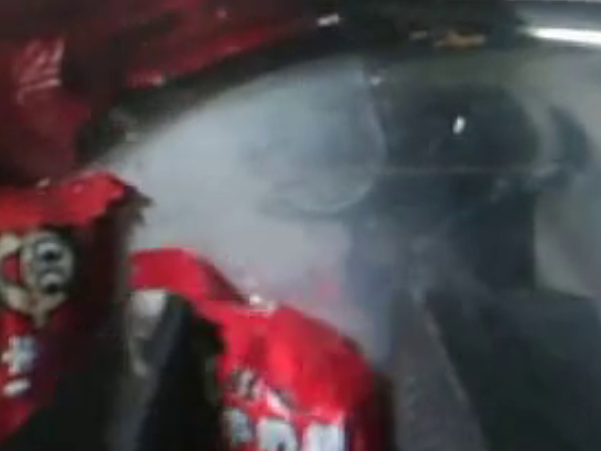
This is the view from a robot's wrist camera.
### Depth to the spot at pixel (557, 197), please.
approx. 4.9 inches

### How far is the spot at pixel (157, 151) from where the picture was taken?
approx. 5.1 inches

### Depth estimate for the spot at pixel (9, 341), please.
approx. 4.7 inches

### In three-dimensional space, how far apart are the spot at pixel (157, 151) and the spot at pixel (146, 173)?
approx. 0.1 inches

